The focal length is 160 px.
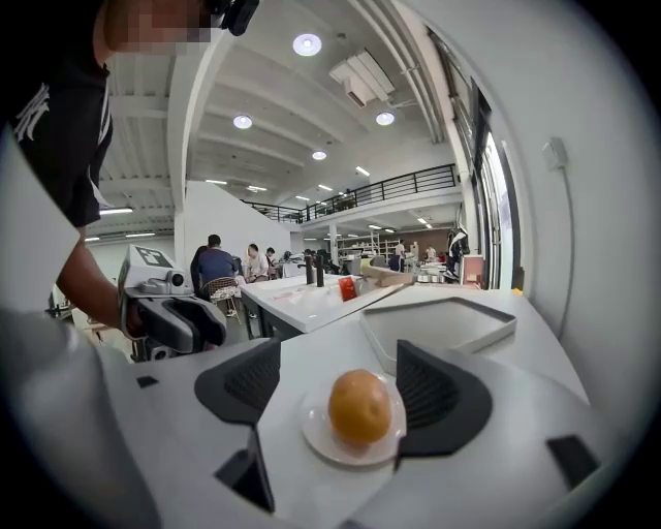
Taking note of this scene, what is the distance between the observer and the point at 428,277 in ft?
10.87

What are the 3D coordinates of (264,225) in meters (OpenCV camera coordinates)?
(-2.291, -1.303, 4.903)

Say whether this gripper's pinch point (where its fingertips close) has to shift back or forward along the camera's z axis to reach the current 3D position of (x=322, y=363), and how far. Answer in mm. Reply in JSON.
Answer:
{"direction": "forward", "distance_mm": 173}

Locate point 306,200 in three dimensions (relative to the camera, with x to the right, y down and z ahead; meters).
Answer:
(-1.297, -3.068, 7.140)

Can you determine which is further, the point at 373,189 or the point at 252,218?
the point at 373,189

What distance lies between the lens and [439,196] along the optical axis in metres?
4.01

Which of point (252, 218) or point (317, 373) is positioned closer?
point (317, 373)

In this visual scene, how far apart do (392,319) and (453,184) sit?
215.53 inches

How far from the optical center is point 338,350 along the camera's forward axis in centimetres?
32.2

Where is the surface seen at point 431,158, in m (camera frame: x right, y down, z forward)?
(3.240, -3.505, 4.056)

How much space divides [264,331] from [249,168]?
6.96 metres

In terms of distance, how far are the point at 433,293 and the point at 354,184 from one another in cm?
665.1

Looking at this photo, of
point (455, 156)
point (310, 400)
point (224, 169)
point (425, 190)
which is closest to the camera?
point (310, 400)

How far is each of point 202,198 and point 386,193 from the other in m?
5.87

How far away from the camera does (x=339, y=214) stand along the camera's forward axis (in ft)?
20.14

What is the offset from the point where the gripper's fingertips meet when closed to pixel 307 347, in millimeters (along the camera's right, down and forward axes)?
(-55, 145, 237)

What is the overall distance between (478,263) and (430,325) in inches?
121.30

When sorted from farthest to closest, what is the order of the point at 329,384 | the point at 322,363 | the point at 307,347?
1. the point at 307,347
2. the point at 322,363
3. the point at 329,384

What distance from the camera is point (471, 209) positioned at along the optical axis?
2785 millimetres

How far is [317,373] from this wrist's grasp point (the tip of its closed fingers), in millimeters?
205

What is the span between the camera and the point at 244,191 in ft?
20.31

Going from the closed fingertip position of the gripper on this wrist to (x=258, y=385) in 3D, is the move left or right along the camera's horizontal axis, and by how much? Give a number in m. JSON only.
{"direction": "left", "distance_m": 0.030}

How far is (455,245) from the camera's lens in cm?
286.0

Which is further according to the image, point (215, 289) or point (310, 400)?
point (215, 289)

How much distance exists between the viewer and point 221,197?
12.498 feet

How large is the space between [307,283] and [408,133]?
20.717ft

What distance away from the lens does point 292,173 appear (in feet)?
20.73
